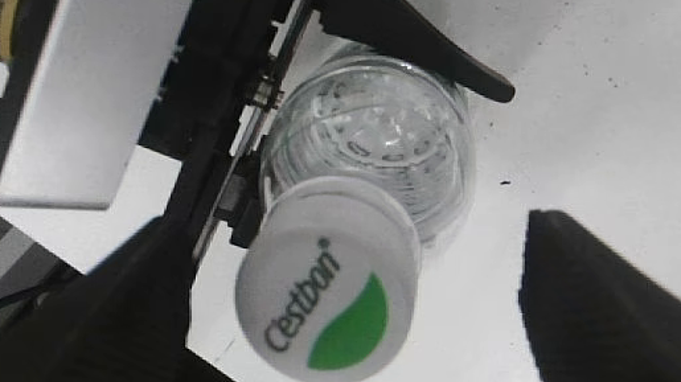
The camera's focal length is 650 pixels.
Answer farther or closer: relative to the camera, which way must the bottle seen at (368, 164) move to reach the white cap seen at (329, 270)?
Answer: Closer.
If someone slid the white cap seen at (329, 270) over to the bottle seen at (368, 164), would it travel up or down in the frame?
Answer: Up.
